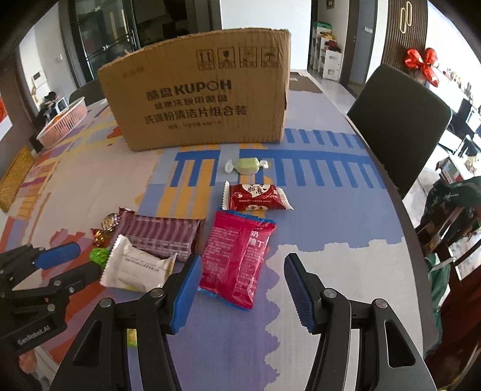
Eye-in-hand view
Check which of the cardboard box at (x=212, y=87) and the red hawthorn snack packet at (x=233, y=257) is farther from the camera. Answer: the cardboard box
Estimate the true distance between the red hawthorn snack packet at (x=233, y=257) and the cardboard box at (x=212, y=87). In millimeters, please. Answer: 171 millimeters
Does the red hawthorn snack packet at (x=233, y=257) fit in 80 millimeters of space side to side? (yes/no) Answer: yes
